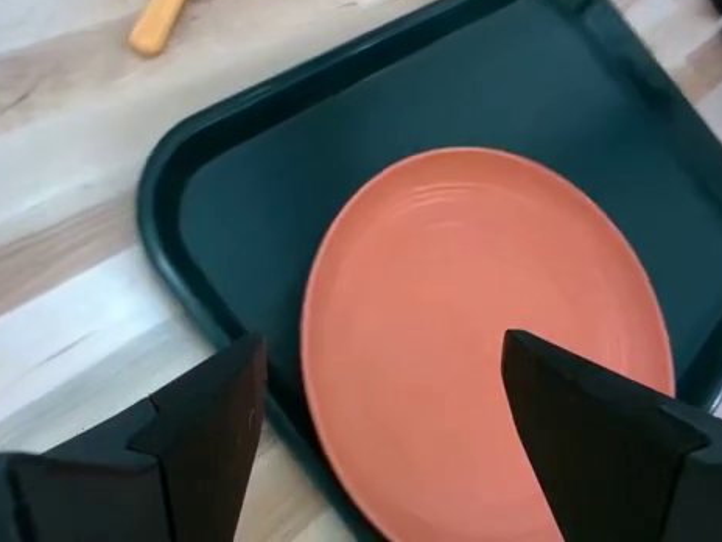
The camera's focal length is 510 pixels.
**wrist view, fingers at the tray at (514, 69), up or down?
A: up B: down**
A

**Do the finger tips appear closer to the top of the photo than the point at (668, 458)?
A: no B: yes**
B

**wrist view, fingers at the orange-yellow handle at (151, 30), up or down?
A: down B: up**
B

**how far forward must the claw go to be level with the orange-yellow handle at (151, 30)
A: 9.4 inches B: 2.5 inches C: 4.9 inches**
A

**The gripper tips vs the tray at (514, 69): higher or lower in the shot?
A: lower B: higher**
A

